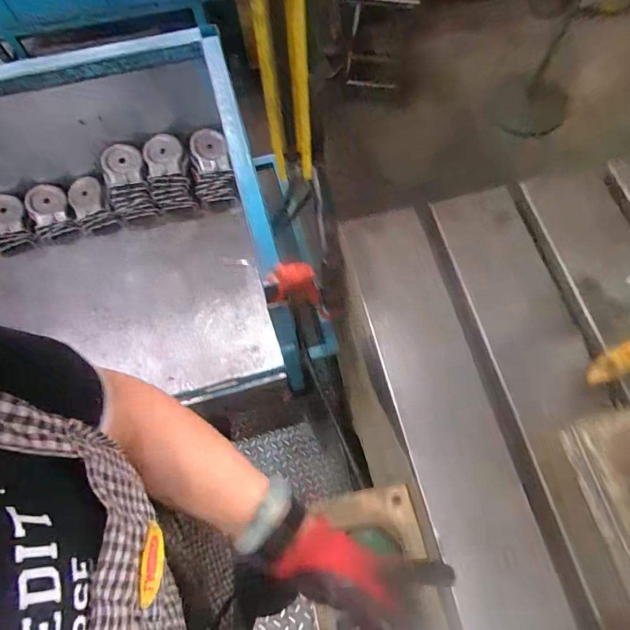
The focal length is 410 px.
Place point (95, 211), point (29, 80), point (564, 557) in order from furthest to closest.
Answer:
point (95, 211)
point (29, 80)
point (564, 557)

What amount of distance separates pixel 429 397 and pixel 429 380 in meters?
0.025

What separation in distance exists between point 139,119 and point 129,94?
71mm

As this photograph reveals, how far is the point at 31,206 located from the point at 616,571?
129.9cm

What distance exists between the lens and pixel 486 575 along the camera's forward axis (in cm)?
48.7

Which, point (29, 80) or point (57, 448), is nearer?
point (57, 448)

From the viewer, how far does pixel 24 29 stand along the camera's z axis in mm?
1342

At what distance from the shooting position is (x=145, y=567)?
0.898 feet

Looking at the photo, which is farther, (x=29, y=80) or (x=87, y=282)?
(x=87, y=282)

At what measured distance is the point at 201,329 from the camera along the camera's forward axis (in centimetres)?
102.2

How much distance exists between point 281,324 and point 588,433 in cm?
49.9

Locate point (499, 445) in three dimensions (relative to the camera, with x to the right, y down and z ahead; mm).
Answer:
(239, 169, 534)

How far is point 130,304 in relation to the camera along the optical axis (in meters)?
1.039

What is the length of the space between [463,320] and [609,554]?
297 mm

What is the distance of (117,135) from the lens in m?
0.951

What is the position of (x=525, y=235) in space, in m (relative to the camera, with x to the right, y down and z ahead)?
(0.304, -0.114, 0.594)

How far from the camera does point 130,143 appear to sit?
0.978 m

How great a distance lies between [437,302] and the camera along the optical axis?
1.876 ft

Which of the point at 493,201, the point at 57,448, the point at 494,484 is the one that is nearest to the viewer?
the point at 57,448

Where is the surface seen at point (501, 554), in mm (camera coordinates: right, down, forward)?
(222, 285, 490)

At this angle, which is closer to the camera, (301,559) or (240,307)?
(301,559)

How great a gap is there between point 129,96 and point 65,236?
41.1 centimetres

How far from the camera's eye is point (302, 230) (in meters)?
1.190
